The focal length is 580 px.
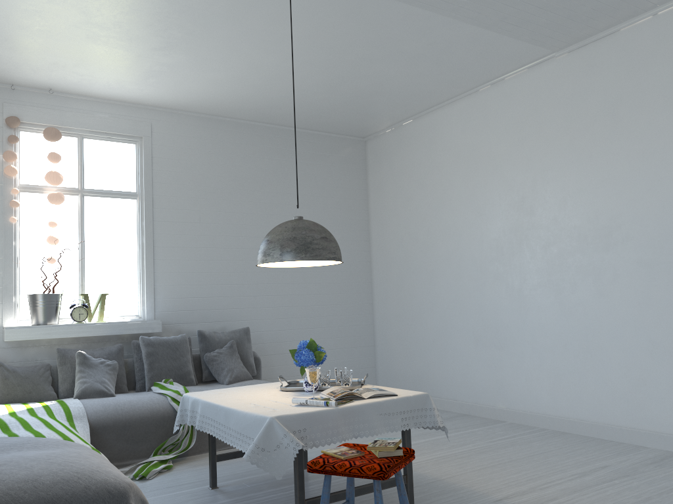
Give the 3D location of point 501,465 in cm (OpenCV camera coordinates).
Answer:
(129, 158, 454)

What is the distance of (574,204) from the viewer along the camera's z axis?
554 centimetres

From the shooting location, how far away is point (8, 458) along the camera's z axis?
10.2 feet

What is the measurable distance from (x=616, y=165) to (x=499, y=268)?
162 centimetres

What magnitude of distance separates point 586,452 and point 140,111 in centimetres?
573

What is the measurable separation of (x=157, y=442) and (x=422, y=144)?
15.2ft

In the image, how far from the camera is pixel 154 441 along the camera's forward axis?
5082 mm

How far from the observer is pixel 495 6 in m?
4.75

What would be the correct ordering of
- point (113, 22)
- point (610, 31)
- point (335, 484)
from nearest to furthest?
point (335, 484) < point (113, 22) < point (610, 31)

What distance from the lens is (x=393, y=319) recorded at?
781 cm

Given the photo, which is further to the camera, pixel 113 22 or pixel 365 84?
pixel 365 84

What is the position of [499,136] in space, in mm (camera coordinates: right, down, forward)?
(1766, -1362, 6301)

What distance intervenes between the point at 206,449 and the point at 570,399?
3.45 metres

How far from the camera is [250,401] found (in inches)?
146

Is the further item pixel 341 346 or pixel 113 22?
pixel 341 346

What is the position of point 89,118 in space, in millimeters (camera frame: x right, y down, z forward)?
(-2685, -1570, 6340)

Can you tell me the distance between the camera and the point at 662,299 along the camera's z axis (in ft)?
15.9

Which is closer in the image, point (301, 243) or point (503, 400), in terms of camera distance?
point (301, 243)

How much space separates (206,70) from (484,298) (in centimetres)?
379

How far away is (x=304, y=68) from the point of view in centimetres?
583

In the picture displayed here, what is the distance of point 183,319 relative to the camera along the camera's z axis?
6729 millimetres

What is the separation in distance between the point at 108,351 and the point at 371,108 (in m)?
4.07

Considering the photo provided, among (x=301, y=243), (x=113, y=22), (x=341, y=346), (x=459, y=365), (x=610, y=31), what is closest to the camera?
(x=301, y=243)
